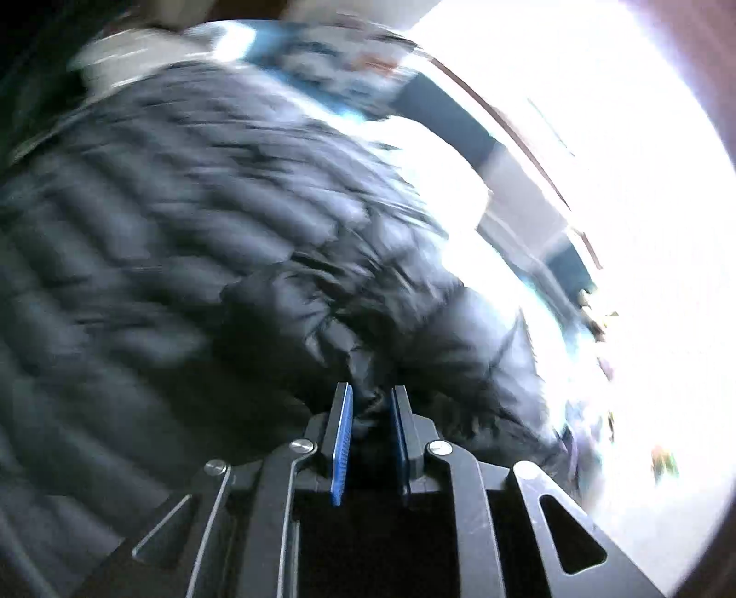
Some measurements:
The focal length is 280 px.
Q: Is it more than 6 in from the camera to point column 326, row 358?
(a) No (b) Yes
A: (a) No
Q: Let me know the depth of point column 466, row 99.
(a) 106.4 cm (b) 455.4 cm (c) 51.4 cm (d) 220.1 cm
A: (a) 106.4 cm
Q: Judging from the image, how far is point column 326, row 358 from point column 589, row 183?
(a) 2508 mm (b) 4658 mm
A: (a) 2508 mm
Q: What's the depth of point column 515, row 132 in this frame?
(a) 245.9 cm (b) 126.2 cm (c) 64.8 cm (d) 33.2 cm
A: (b) 126.2 cm
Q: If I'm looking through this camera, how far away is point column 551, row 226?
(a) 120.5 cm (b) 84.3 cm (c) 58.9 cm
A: (a) 120.5 cm
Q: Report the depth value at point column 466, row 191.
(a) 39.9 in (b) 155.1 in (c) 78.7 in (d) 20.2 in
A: (a) 39.9 in
